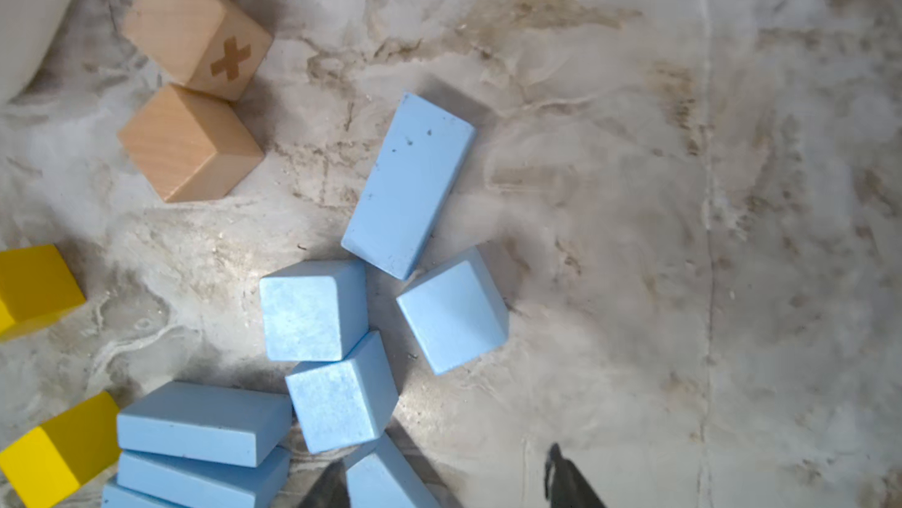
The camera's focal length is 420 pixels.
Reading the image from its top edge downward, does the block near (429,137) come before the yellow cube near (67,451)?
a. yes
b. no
a.
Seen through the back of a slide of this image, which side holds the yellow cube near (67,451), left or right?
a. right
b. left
a.
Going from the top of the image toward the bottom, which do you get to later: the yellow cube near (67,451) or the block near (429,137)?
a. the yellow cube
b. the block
a.
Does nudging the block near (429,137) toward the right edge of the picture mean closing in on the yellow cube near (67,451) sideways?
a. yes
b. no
b.
